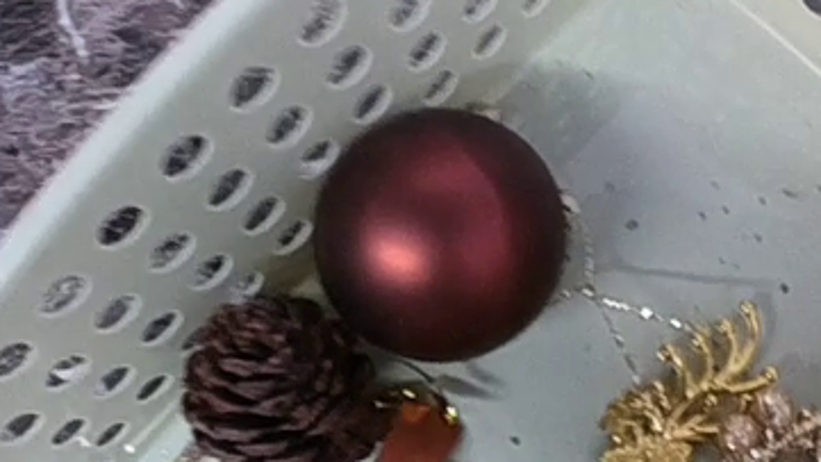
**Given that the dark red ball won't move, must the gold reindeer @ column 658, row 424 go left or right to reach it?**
Left

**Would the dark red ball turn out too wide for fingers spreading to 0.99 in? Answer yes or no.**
Yes

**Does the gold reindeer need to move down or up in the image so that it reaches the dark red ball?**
Up

